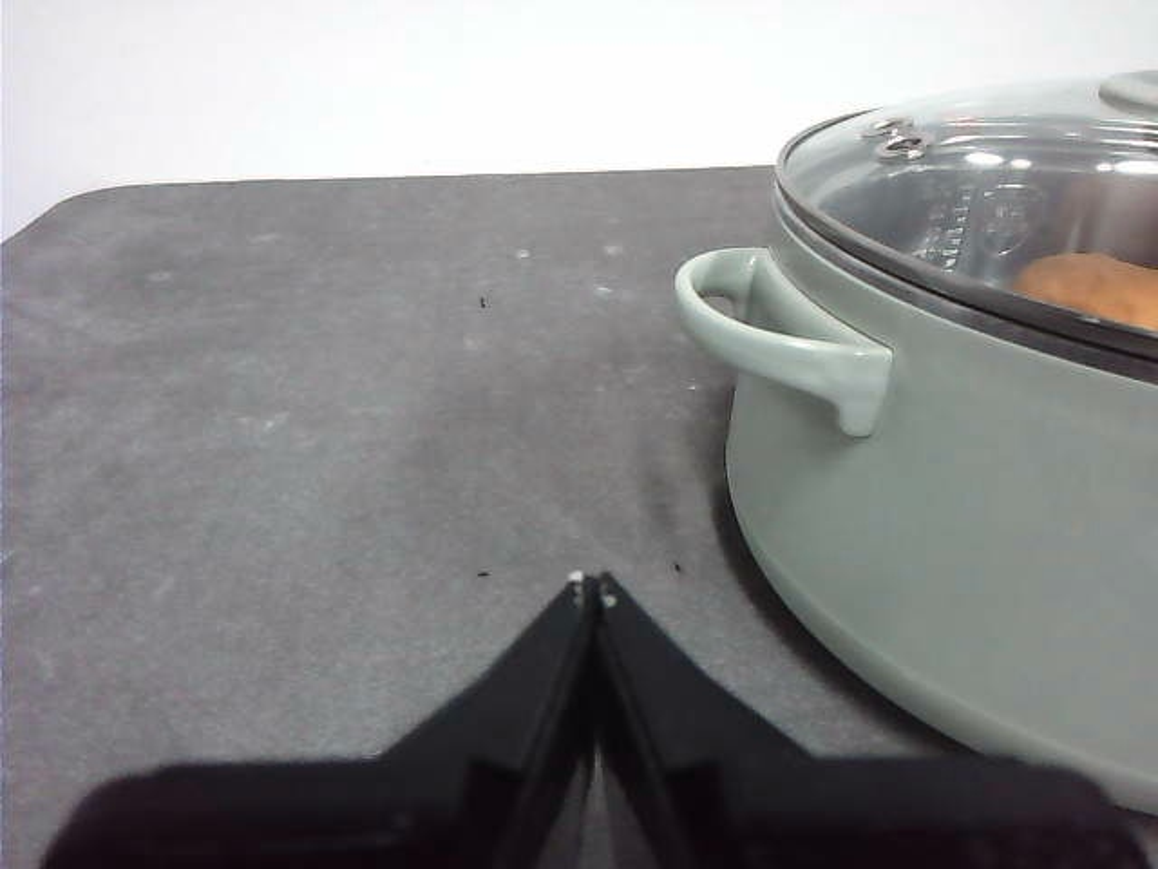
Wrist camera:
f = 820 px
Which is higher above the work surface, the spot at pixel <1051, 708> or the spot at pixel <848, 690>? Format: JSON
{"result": "spot at pixel <1051, 708>"}
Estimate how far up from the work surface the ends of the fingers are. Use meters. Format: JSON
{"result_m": 0.12}
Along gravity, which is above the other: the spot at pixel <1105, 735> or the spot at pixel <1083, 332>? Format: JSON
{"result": "spot at pixel <1083, 332>"}
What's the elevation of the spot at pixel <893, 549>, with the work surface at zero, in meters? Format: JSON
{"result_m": 0.07}
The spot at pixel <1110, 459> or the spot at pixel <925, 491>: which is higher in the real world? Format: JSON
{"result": "spot at pixel <1110, 459>"}
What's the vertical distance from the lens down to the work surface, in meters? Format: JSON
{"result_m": 0.21}
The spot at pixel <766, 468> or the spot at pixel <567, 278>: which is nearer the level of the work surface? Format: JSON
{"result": "spot at pixel <567, 278>"}
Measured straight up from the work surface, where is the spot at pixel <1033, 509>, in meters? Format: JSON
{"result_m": 0.10}
